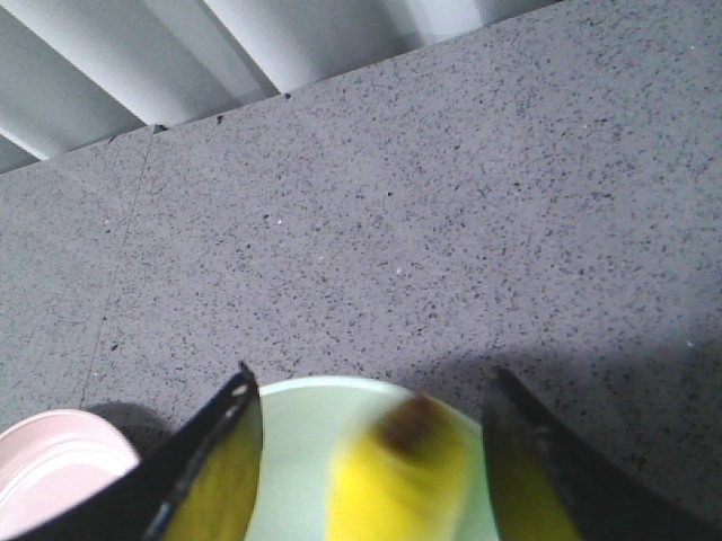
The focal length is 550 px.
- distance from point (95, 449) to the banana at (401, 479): 0.254 meters
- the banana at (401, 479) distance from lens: 0.146 meters
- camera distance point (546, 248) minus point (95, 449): -0.052 meters
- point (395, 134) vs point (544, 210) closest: point (544, 210)
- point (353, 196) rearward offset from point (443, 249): 0.045 meters
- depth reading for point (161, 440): 0.324 meters
